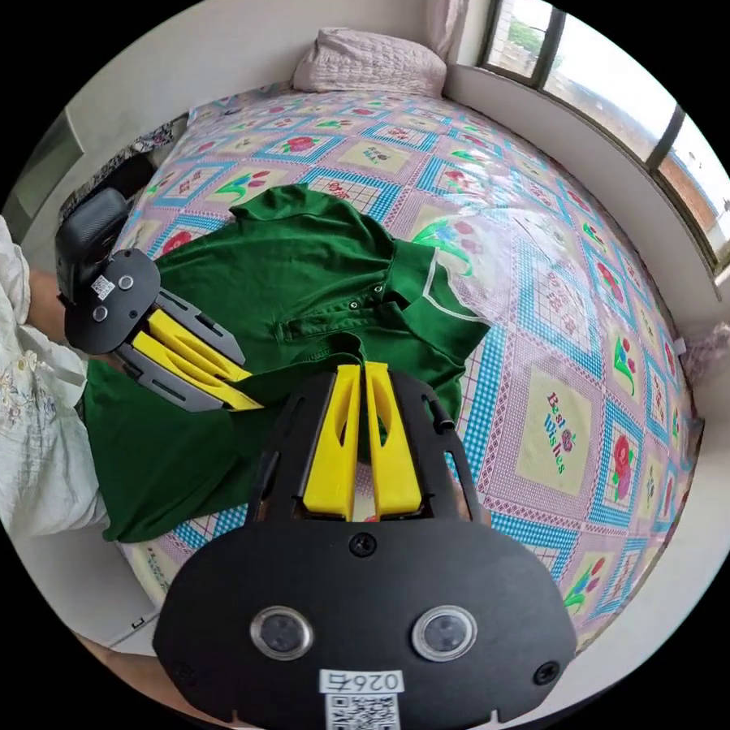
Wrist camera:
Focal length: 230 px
Query: What's the camera depth reading for the spot at (499, 271)?
Result: 17.9 inches
Query: So how far is the spot at (561, 348) from the spot at (324, 288)?
Result: 21.0 inches
Query: Which lies at a shorter distance from the camera: the spot at (561, 348) or the spot at (200, 430)?
Result: The spot at (200, 430)
